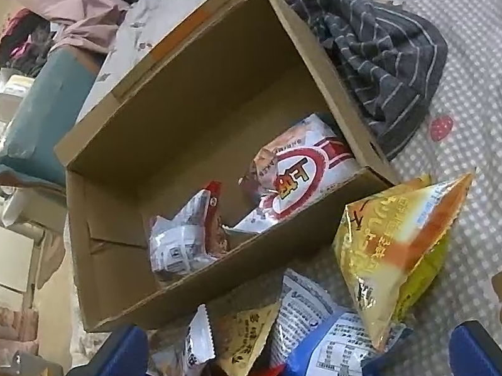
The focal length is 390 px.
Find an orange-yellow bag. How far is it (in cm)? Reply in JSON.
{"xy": [392, 235], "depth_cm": 17.7}
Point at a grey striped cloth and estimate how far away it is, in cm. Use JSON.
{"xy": [389, 53], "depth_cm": 26.9}
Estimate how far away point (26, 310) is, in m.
1.927
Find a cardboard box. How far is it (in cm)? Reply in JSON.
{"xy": [242, 68], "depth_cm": 33.0}
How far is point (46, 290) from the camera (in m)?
2.010
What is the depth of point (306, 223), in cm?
23.0
